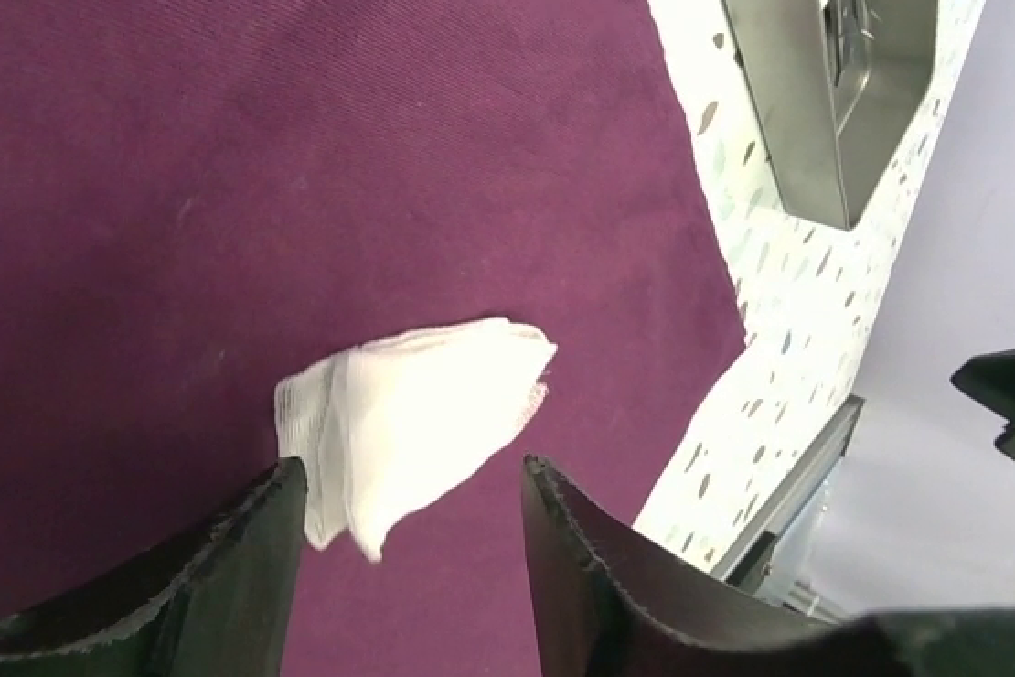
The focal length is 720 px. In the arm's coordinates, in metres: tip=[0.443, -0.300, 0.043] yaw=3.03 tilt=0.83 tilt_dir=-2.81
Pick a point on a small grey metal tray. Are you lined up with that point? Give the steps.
Small grey metal tray: pixel (827, 101)
Going straight down, the gripper lands at: (344, 416)
Offset right in the image ~ 0.195 m
Offset up in the image ~ 0.048 m
Image right, in the arm's axes = (cos(yaw), sin(yaw)) = (cos(3.03), sin(3.03)) = (-0.994, 0.111)
Image up, in the arm's axes = (-sin(yaw), cos(yaw)) = (-0.111, -0.994)
Move = offset right * image right + offset up * image up = 0.195 * (-0.994, 0.111) + 0.048 * (-0.111, -0.994) = (-0.199, -0.026) m
Goal = tip + move = (0.443, -0.300) + (-0.199, -0.026) = (0.244, -0.326) m
Distance to move = sqrt((-0.199)**2 + (-0.026)**2) = 0.201 m
Lined up (within 0.02 m)? 0.201 >= 0.02, so no
